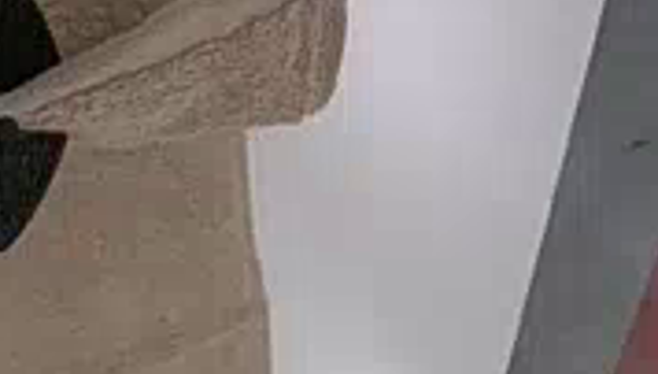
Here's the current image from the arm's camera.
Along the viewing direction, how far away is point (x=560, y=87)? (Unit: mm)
486 mm
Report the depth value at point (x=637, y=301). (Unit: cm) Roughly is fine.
289 cm
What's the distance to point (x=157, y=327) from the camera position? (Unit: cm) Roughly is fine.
42 cm
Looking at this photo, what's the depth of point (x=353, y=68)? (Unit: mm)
398 mm
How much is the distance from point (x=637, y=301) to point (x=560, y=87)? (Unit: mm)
2623 mm
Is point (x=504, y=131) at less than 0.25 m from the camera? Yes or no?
no
